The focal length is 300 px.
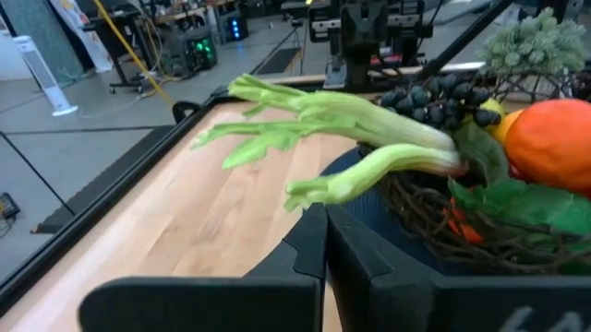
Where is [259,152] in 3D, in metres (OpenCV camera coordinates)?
(-0.028, -0.012, 0.218)

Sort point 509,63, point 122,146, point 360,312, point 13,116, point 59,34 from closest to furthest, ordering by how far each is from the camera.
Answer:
1. point 360,312
2. point 509,63
3. point 122,146
4. point 13,116
5. point 59,34

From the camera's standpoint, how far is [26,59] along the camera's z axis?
11.634 ft

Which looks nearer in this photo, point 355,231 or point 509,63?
point 355,231

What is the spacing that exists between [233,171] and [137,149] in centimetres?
252.6

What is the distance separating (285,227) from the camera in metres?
0.361

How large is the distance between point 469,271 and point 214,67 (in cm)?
509.7

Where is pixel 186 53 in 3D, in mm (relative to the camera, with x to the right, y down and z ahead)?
(-1704, -1754, 4530)

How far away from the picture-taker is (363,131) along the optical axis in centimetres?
25.2

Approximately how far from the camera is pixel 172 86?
13.965ft

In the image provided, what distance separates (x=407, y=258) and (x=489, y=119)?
12.56 inches

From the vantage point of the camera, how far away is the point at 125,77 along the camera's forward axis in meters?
4.345

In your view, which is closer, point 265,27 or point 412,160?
point 412,160

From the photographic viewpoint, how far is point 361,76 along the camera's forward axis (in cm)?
68.3

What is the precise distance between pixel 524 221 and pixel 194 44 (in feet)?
17.044

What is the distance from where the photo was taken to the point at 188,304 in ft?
0.118

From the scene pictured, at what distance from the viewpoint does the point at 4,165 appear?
108.05 inches

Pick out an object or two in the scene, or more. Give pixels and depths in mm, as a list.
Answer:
- desk [212, 212]: 404 mm
- basket [429, 226]: 230 mm
